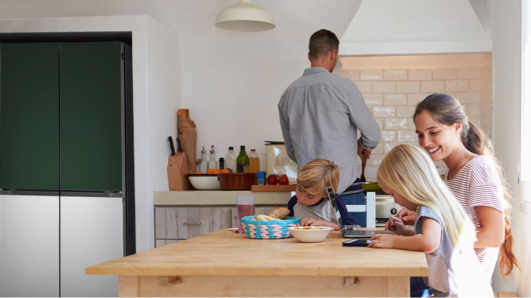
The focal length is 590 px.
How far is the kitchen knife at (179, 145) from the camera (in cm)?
451.6
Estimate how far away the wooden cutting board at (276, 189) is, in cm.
402.7
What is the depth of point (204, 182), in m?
4.305
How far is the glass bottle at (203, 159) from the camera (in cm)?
462.1
